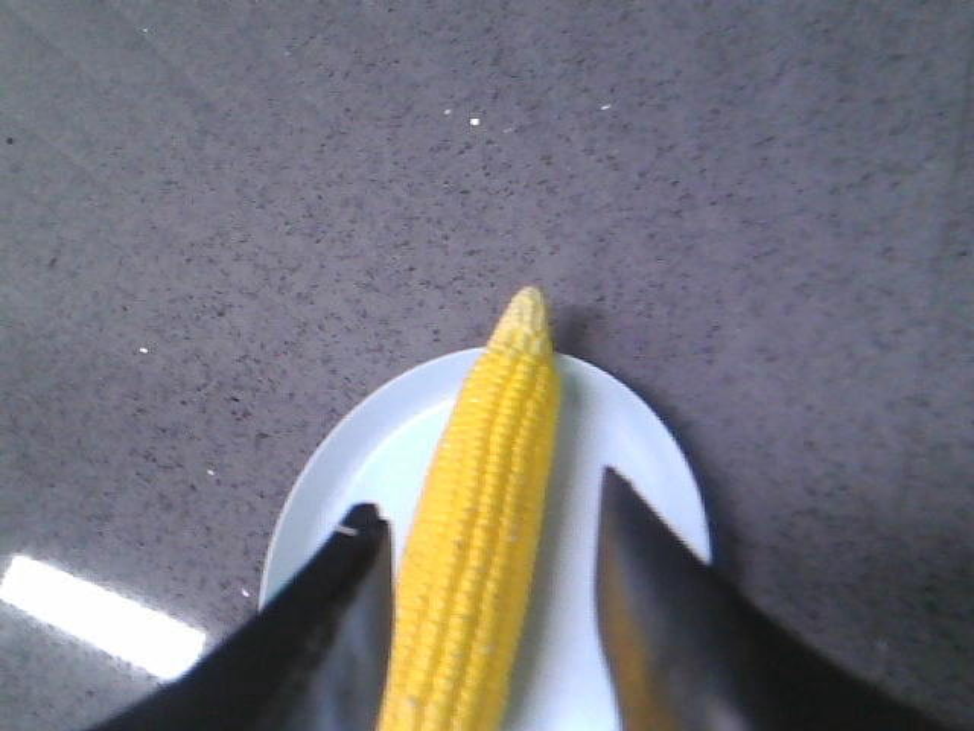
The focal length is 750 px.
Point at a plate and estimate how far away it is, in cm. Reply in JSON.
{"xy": [373, 460], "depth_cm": 33.8}
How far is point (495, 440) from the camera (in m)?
0.27
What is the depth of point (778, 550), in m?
0.26
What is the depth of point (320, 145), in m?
0.46
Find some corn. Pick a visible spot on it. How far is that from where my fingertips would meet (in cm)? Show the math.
Where the fingertips would meet: at (501, 553), depth ≈ 11.7 cm
Corn: at (472, 547), depth ≈ 25.5 cm
Forward = object depth − fingertip depth = 25.5 − 11.7 = 13.8 cm
Right of the fingertips ≈ -0.6 cm
Down from the fingertips ≈ 3.6 cm
Total distance = √(forward² + right² + down²) = √(13.8² + (-0.6)² + 3.6²) = 14.3 cm
